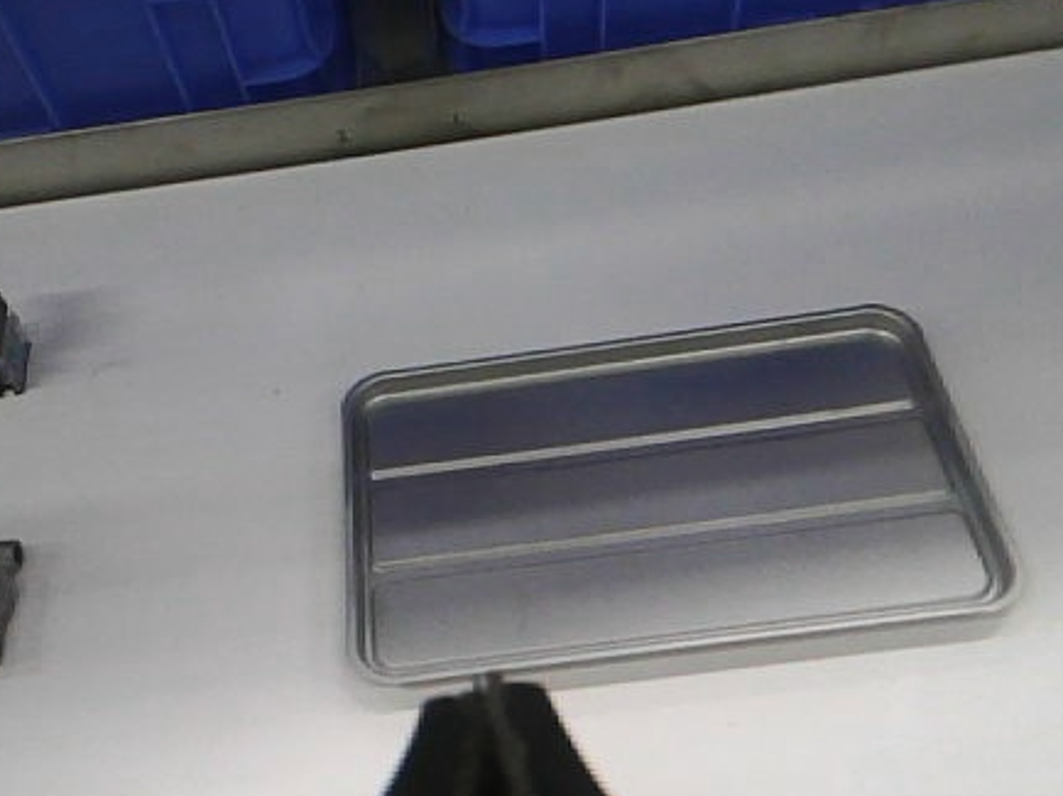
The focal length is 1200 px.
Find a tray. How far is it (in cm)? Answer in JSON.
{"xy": [762, 481], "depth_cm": 45.2}
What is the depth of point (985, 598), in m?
0.408
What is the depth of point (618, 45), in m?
0.576
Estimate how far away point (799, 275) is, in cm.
51.7
